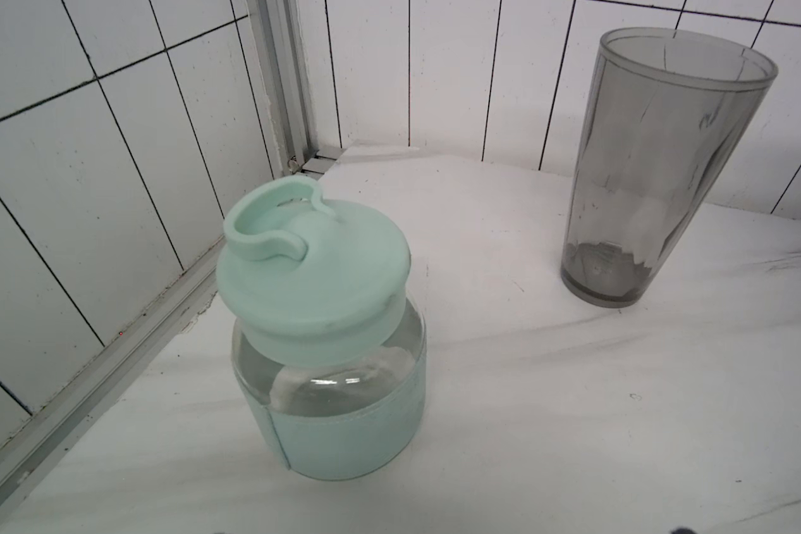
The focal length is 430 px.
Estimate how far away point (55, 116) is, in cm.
24.3
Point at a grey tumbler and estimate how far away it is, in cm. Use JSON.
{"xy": [679, 85], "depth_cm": 18.2}
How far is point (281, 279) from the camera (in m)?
0.137
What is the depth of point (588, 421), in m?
0.219
